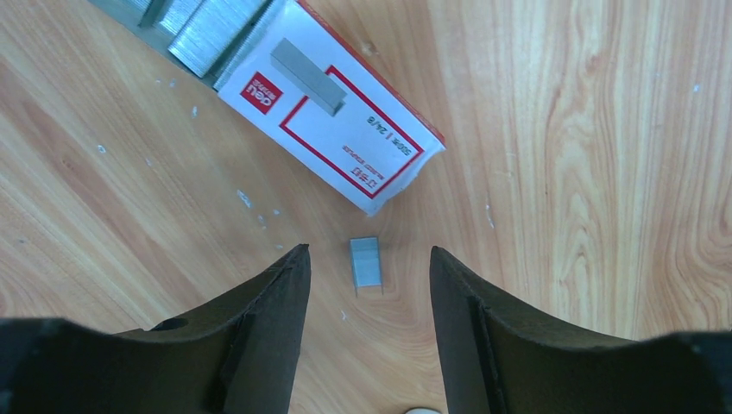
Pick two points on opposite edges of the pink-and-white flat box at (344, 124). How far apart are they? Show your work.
Actual span: about 6.6 cm
Edges: (257, 45), (409, 184)
Span in the image = sqrt((409 - 257)^2 + (184 - 45)^2) = 206 px
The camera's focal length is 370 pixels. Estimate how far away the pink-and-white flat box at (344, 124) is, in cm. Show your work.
Depth = focal length * actual span / span in the image = 370 * 6.6 / 206 = 11.9 cm
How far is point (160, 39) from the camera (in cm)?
11.0
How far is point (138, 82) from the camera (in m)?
0.125
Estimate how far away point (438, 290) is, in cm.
12.9
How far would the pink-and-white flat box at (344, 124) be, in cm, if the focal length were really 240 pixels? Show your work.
Depth = focal length * actual span / span in the image = 240 * 6.6 / 206 = 7.7 cm
